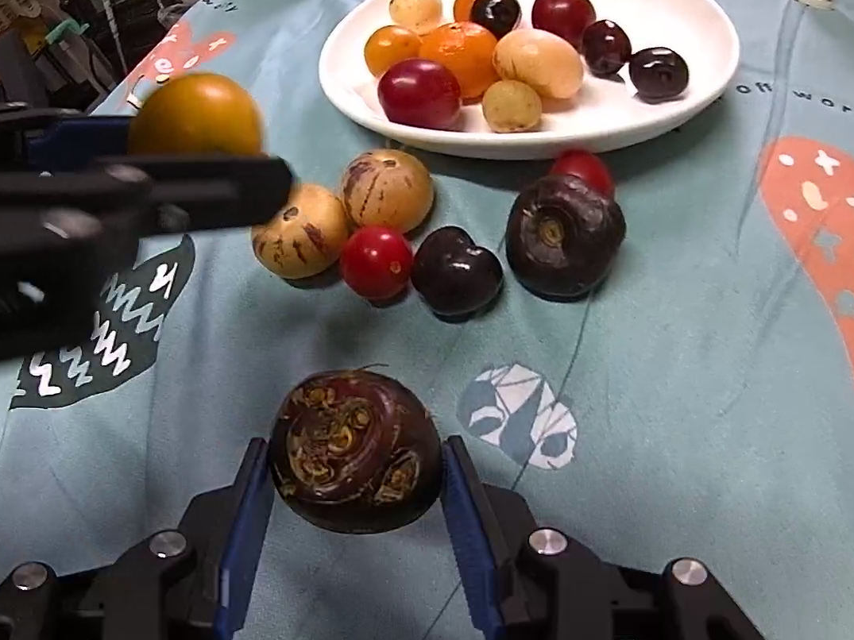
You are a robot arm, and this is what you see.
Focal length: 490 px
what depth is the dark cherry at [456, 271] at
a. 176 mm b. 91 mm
a.
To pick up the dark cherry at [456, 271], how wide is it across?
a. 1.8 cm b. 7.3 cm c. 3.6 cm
c.
